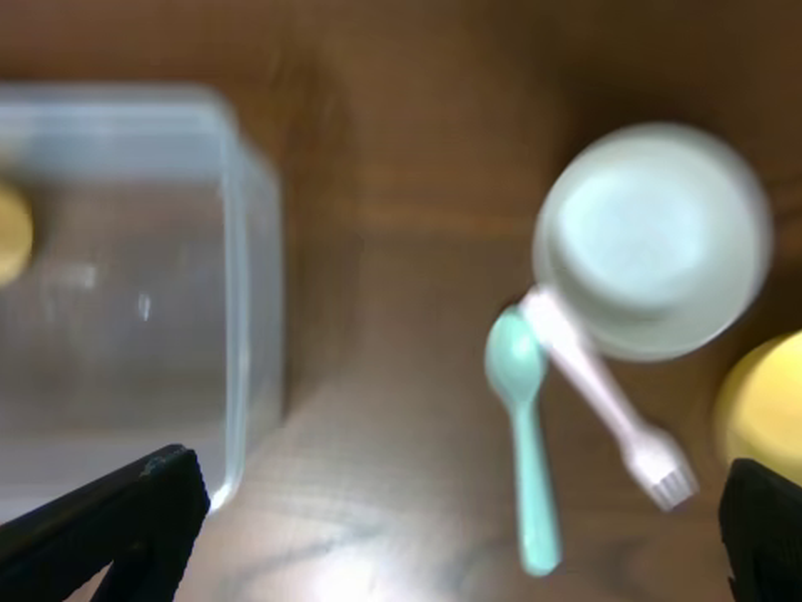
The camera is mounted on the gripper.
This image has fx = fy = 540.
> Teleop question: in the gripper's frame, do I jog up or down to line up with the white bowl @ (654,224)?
down
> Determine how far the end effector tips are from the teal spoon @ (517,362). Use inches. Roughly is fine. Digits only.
9
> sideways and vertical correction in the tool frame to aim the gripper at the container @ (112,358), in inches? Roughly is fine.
left by 8 and down by 4
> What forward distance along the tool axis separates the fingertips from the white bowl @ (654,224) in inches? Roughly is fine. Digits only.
10
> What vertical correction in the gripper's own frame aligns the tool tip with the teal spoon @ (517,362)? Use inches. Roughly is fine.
down by 4
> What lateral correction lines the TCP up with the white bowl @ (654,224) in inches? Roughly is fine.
right by 5
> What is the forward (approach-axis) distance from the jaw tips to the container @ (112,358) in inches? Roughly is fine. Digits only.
9
